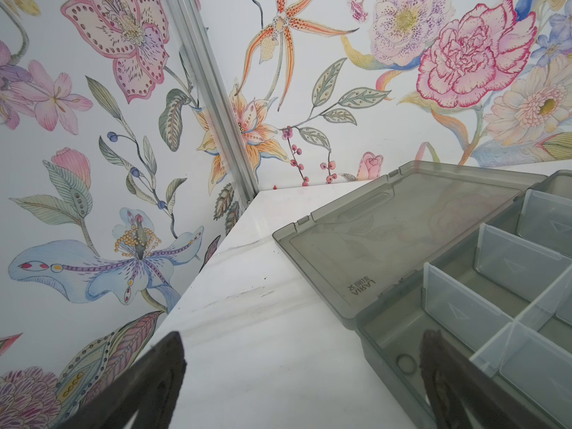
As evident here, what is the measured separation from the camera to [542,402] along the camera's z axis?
0.142 meters

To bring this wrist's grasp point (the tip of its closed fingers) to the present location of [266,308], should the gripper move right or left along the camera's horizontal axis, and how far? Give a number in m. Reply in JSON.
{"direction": "left", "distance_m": 0.027}

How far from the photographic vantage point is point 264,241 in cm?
38.4

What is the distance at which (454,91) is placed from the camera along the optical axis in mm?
379

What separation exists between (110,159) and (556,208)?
1.624 feet

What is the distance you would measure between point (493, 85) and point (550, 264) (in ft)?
1.078

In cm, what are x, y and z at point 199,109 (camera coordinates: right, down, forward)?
(-16.3, -18.7, 46.8)

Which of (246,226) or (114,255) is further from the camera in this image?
(246,226)

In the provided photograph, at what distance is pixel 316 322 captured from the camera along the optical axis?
245mm

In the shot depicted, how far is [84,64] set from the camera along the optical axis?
29.8cm

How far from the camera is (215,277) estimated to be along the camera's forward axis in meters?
0.346

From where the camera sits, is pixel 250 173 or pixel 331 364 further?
pixel 250 173

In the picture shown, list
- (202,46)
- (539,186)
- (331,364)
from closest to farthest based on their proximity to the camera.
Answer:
(331,364) < (539,186) < (202,46)

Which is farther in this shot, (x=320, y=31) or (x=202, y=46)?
(x=202, y=46)

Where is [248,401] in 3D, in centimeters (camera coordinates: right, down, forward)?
(-3.0, 14.5, 20.6)

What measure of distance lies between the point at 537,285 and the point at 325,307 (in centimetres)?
18.2

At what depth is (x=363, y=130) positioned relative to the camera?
452mm

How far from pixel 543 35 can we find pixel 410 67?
0.180 metres

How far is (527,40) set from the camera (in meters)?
0.324

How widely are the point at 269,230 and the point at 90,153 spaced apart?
24.8 centimetres

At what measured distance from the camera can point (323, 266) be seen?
0.287 metres

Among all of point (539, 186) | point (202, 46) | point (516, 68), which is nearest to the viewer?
point (539, 186)

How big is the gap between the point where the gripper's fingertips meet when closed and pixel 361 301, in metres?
0.143

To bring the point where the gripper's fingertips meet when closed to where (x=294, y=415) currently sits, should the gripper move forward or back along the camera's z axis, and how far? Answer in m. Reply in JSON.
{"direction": "forward", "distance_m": 0.093}

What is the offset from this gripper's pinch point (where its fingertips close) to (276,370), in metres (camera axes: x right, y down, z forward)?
(-0.013, 0.081, 0.124)

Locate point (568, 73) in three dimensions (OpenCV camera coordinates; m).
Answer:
(0.425, -0.198, 0.326)

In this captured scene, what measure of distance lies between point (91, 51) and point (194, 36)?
0.593 ft
